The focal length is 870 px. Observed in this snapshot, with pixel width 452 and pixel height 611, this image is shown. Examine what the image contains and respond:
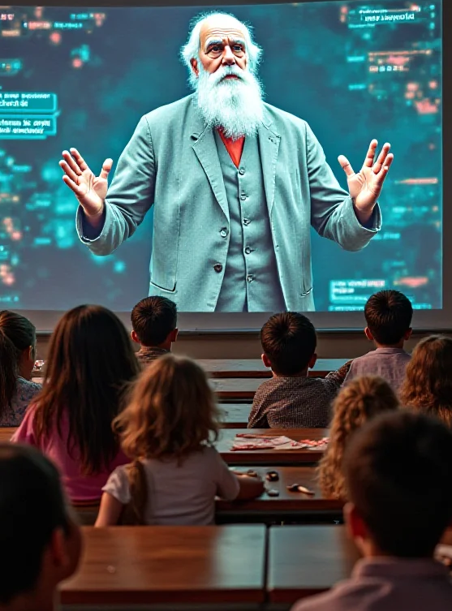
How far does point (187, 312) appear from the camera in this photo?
597 centimetres

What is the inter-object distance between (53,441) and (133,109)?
159 inches

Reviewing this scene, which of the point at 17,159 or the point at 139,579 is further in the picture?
the point at 17,159

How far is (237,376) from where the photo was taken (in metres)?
4.82

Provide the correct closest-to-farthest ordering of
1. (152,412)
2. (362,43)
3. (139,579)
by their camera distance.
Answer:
(139,579) < (152,412) < (362,43)

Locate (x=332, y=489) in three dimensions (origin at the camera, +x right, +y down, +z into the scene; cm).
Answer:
(26, 46, 216)

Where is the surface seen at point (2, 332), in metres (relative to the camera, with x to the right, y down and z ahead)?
(-0.80, 0.10, 3.11)

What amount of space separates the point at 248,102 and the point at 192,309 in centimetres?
144

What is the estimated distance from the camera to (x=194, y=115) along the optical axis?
19.4 feet

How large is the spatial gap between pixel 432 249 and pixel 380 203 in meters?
0.47

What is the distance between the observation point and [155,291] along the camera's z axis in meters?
5.97

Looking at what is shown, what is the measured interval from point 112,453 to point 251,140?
3.92 metres

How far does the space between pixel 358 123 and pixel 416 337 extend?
150 centimetres

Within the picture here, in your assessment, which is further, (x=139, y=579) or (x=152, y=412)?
(x=152, y=412)

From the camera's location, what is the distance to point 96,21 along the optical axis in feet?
19.3

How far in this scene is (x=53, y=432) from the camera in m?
2.29

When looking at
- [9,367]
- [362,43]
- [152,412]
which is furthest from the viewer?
[362,43]

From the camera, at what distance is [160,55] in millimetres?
5905

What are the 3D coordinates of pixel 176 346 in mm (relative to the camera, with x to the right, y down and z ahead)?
(-346, 289, 6113)

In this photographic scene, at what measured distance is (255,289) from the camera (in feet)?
19.3

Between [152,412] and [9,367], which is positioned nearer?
[152,412]

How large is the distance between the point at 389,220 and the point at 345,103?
0.83m

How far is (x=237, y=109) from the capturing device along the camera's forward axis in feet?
19.2
